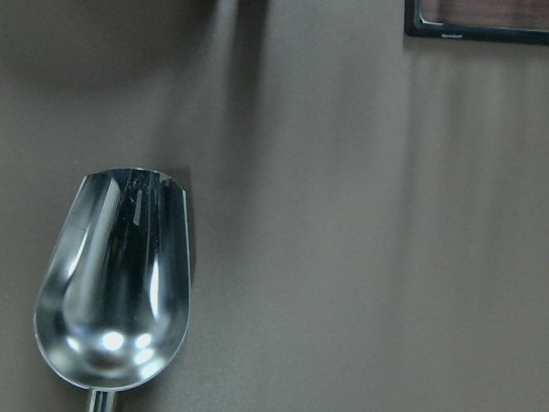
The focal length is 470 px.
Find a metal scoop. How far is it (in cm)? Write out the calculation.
Pixel: (112, 309)
Edge pixels: (36, 306), (188, 306)
Apparent span = 188 − 36 = 152 px
Actual span ≈ 9.4 cm
Distance from the camera = focal length × actual span ÷ apparent span = 470 × 9.4 ÷ 152 = 29.1 cm
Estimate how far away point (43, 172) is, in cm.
33.1
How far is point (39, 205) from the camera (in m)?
0.330
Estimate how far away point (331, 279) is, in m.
0.345
